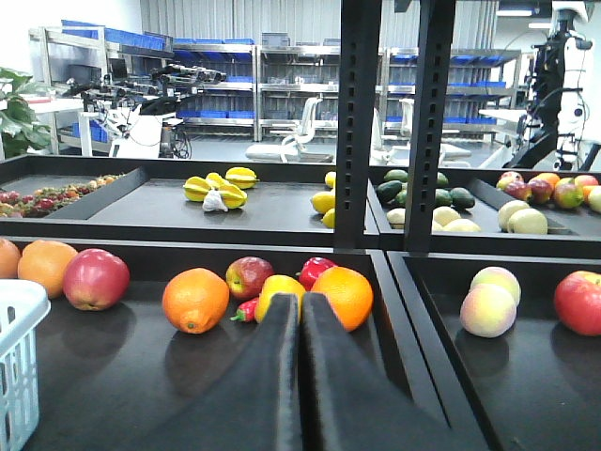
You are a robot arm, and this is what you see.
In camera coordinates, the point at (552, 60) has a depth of 2.23m.
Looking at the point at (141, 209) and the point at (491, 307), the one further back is the point at (141, 209).
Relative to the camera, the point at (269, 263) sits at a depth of 0.83m.
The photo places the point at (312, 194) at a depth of 1.46m.
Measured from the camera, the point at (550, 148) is 2.35m away.
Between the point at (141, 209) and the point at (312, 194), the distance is 0.51m.
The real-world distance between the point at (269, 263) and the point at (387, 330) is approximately 0.28m.
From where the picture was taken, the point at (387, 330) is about 0.61m away.
